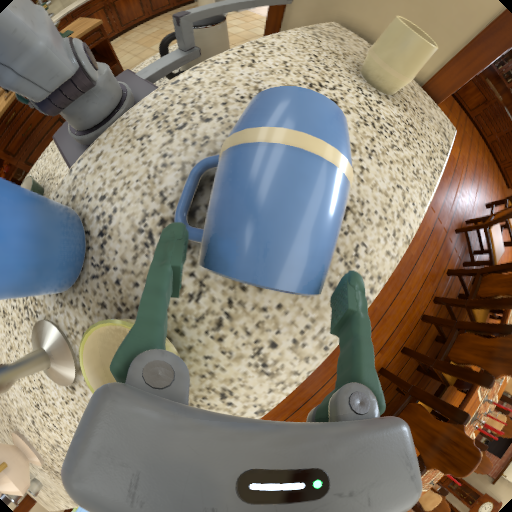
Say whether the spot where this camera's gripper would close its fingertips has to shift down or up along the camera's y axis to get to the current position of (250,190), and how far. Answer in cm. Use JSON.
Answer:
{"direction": "up", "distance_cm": 4.0}

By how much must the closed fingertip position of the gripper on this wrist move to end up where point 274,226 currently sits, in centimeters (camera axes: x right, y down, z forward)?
(0.3, -2.1, -3.2)

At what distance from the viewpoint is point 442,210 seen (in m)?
1.580

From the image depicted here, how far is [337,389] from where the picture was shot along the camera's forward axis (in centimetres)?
6.4

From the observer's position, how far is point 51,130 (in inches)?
34.83

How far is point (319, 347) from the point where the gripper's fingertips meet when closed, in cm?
12.0

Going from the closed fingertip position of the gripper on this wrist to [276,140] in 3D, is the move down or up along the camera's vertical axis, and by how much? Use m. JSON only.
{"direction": "up", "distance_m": 0.067}

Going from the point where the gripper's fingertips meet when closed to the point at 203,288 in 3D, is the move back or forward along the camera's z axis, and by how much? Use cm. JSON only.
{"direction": "forward", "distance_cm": 5.2}

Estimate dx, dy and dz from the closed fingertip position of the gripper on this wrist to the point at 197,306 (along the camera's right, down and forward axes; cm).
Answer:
(-6.0, 4.0, 5.0)

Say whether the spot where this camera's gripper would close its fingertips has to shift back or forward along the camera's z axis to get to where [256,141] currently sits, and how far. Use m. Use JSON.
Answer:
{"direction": "back", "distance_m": 0.031}

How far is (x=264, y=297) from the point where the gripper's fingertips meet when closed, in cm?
6.5

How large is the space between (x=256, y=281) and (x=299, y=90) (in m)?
0.124

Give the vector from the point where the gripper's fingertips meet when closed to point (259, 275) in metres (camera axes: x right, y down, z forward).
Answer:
(-0.004, 0.004, -0.031)

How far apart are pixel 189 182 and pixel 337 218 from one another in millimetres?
131

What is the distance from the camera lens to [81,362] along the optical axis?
12.2 centimetres

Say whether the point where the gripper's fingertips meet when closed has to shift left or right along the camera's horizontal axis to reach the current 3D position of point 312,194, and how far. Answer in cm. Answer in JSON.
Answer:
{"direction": "right", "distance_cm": 2.3}

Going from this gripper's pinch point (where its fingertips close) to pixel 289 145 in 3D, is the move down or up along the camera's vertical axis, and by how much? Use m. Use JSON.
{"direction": "up", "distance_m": 0.064}

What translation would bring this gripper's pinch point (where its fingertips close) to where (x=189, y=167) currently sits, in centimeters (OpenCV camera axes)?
(-7.2, -9.4, 5.7)

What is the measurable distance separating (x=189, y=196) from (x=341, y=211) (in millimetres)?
129

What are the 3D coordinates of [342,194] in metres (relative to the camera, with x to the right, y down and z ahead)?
(0.052, -0.037, 0.117)
